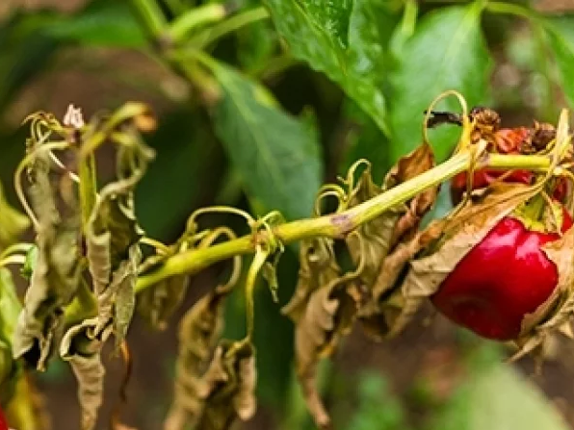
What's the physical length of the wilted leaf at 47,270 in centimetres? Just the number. 7.6
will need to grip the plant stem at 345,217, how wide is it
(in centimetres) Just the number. 0.9
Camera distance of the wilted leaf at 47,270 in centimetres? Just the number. 61.0
